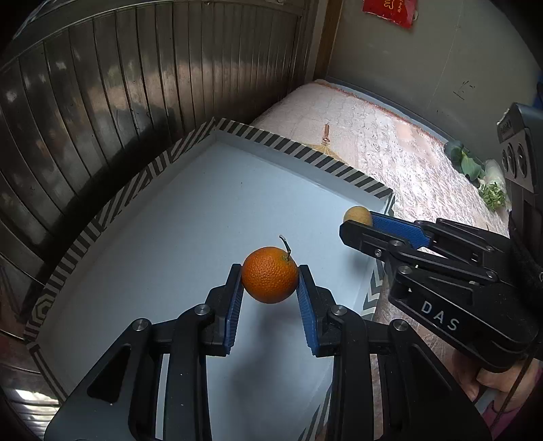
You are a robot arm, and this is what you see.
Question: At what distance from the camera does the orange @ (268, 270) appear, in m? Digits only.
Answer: 0.104

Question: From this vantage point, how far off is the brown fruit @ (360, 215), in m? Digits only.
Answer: 0.145

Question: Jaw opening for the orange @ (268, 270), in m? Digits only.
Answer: 0.030

